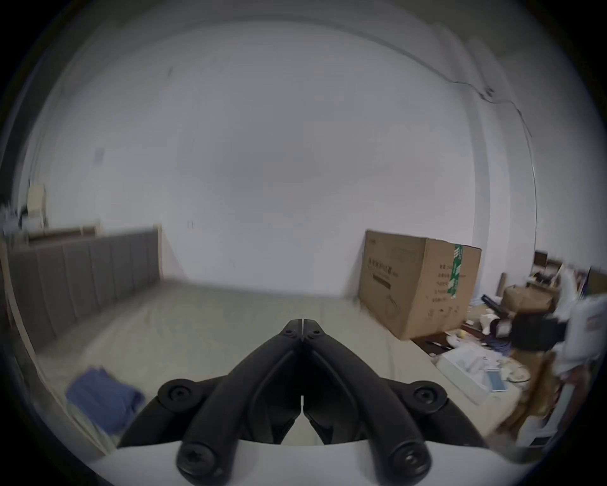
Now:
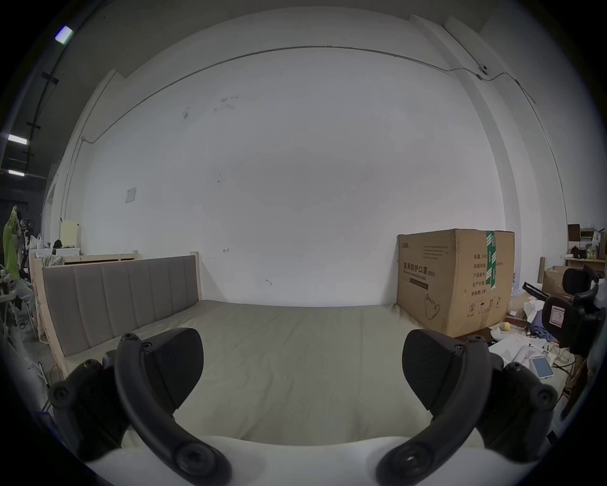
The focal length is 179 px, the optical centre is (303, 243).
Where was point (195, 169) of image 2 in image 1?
[167, 137]
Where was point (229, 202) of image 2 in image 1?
[198, 176]
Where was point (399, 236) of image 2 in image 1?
[368, 232]
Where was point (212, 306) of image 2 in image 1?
[174, 287]
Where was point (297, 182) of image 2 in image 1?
[273, 163]
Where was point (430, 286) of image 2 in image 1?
[392, 287]
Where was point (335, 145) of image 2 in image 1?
[318, 130]
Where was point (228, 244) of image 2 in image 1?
[193, 220]
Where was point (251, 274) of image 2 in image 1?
[214, 254]
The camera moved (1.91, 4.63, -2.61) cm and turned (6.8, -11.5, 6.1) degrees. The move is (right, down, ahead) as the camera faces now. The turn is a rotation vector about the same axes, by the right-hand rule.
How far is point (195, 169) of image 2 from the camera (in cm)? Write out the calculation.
Same point in image 1: (167, 137)
Lens distortion: too large to triangulate
Depth ≈ 129.6 cm
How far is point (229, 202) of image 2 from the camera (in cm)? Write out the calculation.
Same point in image 1: (198, 176)
Lens distortion: too large to triangulate
Depth ≈ 127.0 cm
